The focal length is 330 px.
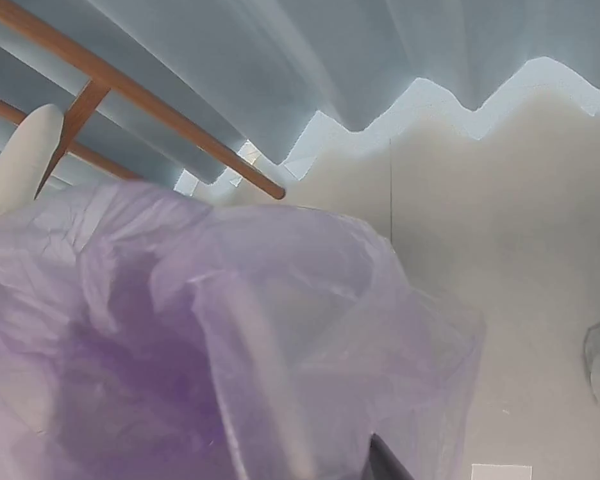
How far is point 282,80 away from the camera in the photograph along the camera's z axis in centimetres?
55.4

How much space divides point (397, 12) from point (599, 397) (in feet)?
1.84

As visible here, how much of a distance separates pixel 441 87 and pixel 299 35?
0.897ft

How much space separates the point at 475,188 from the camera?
1.445ft

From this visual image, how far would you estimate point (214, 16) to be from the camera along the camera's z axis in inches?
17.07

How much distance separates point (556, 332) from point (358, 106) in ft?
1.45

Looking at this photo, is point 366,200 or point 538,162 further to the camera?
point 366,200

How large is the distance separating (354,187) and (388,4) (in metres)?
0.29

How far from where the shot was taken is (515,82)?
1.480 ft

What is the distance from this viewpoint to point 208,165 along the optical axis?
2.399 ft

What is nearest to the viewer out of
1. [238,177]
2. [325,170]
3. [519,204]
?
[519,204]

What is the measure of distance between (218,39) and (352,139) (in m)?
0.28

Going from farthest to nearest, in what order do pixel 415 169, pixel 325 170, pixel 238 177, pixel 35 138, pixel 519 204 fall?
pixel 238 177, pixel 325 170, pixel 415 169, pixel 519 204, pixel 35 138

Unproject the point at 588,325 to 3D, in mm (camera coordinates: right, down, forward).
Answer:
(341, 95, 301)

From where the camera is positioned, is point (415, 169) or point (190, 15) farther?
point (415, 169)

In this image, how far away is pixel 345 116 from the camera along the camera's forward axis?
548mm

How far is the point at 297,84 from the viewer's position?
0.58m

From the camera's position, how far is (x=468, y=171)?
45.4 cm

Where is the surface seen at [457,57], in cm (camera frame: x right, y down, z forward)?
(21.4, -26.0, 40.7)

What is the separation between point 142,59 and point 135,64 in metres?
0.01

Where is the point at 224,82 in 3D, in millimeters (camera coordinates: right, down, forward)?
(-119, -245, 493)

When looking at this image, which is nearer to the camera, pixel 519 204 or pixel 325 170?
pixel 519 204

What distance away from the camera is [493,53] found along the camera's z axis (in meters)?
0.38
